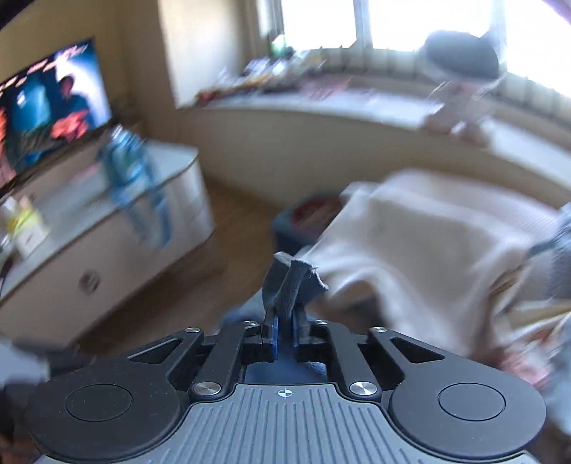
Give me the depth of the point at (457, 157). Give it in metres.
0.518 m
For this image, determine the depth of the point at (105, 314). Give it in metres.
0.604 m
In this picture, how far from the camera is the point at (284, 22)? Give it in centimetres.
111.7 cm
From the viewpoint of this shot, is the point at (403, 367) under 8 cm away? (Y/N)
Y
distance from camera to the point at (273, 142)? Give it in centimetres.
94.8 cm
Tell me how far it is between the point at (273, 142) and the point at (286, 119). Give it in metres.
0.126 m
